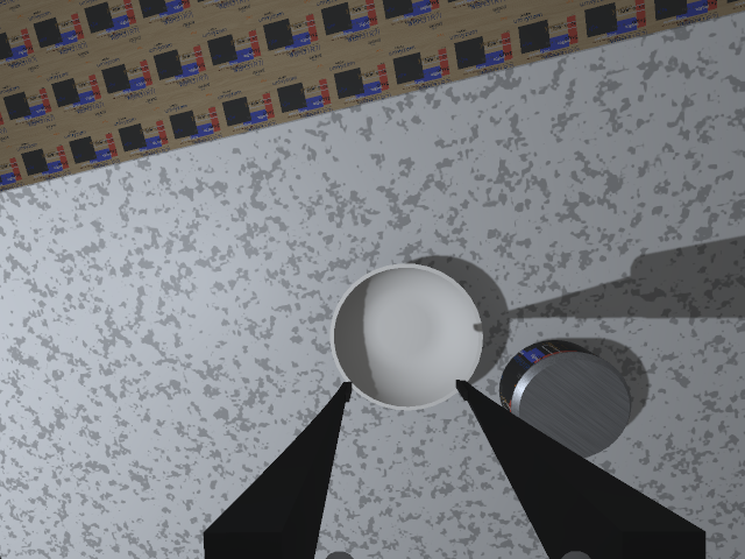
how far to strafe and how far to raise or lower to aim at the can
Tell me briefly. Jog 124 mm right and 35 mm down.
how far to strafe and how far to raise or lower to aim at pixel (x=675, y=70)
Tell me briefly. Jog 200 mm right and 199 mm up.
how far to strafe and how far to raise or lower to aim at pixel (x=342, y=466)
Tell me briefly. Jog 46 mm left and 124 mm down.
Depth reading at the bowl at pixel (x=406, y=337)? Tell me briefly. Around 255 mm.
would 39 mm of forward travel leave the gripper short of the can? Yes
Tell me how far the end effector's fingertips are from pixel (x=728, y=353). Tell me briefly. About 283 mm from pixel (x=728, y=353).
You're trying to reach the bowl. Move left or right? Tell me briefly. The answer is right.
